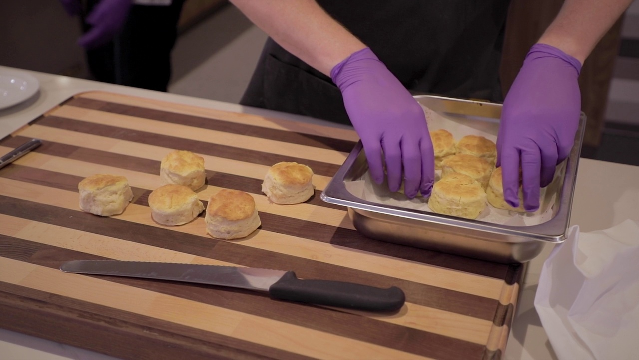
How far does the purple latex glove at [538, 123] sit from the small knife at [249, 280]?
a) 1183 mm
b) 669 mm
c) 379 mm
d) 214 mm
c)
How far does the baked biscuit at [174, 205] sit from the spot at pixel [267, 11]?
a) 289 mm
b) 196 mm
a)
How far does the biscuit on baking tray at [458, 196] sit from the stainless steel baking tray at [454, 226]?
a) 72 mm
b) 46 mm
a)
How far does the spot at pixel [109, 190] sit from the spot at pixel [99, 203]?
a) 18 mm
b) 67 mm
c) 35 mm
a)
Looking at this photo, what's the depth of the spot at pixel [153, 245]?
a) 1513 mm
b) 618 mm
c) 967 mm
c)
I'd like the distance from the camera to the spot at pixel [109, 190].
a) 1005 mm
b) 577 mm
a)
